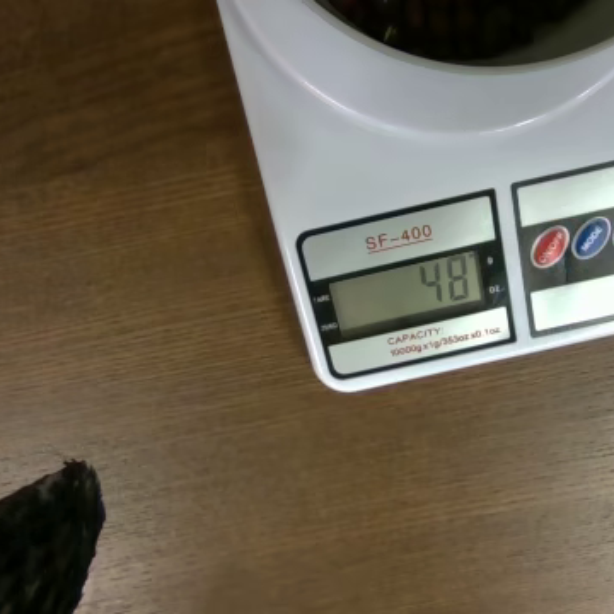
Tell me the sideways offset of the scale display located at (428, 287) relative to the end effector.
Something like 2.0 cm to the right.

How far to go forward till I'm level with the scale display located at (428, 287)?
Approx. 10.6 cm.

